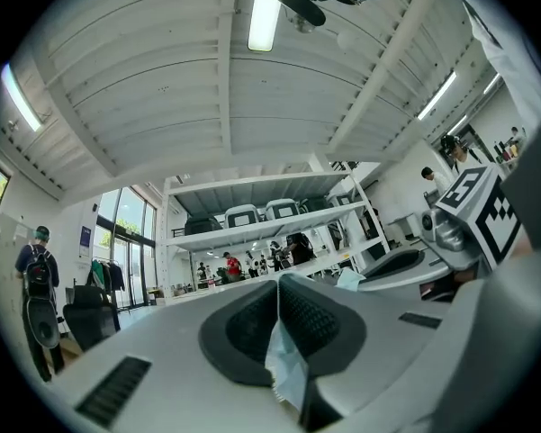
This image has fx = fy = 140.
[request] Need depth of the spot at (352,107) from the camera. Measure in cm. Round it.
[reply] 154 cm
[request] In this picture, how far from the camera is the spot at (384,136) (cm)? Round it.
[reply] 228 cm
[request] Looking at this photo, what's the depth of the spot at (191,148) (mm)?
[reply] 1691 mm
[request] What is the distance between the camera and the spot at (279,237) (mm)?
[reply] 1647 mm
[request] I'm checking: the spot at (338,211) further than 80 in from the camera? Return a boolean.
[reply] false
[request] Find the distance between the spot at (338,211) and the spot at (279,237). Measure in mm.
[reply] 760 mm
